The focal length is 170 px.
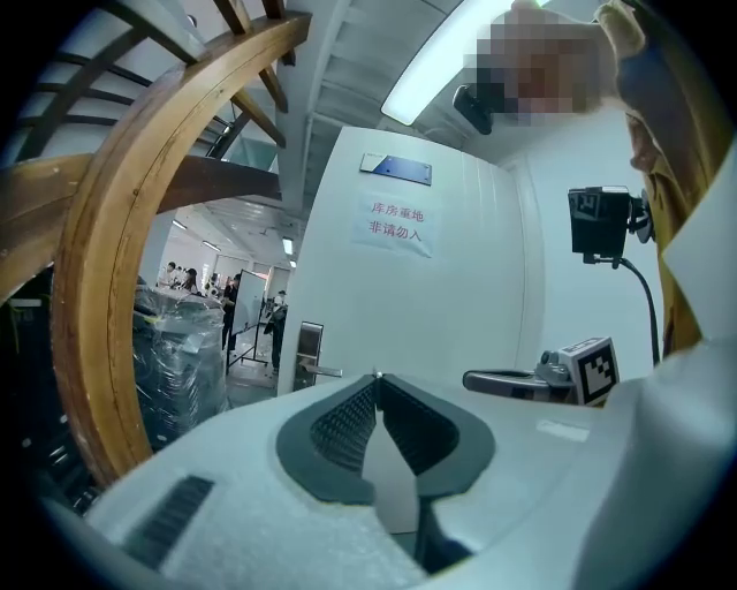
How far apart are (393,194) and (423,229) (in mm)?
171

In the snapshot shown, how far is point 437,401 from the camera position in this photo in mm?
67

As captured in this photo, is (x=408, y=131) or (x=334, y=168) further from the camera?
(x=408, y=131)

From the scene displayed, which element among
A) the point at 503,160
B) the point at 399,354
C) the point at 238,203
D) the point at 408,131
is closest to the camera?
the point at 399,354

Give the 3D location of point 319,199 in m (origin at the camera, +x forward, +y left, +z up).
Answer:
(0.563, 0.183, 0.327)

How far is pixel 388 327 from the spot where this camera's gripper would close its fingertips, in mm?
443

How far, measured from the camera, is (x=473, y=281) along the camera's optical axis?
57.0cm

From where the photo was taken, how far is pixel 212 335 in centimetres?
75.9

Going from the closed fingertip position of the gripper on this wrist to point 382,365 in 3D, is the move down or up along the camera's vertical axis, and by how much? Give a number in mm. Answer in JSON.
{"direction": "down", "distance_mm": 187}

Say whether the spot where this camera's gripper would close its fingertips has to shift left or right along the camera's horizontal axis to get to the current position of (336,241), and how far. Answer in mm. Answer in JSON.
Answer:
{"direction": "left", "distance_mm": 121}

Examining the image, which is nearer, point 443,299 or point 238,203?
point 443,299

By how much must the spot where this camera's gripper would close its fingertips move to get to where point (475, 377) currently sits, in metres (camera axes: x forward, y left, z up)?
(0.083, -0.127, -0.058)

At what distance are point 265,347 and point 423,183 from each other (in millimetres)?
3889

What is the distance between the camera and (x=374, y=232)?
564 millimetres

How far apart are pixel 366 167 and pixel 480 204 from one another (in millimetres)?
478

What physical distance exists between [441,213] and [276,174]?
1567mm

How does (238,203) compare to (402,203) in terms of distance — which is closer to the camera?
(402,203)

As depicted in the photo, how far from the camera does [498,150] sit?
2.281 feet

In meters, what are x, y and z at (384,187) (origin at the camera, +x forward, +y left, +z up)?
(0.577, -0.048, 0.382)

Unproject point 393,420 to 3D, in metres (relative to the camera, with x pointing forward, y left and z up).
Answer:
(0.086, -0.013, -0.074)

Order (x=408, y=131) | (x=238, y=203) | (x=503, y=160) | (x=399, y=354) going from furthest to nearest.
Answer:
(x=238, y=203) > (x=408, y=131) > (x=503, y=160) > (x=399, y=354)

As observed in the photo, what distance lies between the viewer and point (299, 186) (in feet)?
4.910

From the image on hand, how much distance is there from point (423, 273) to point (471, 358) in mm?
355

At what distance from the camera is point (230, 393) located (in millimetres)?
1629

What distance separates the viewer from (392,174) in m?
0.583

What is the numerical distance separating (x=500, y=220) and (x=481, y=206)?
0.329ft

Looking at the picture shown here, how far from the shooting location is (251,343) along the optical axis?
3147mm
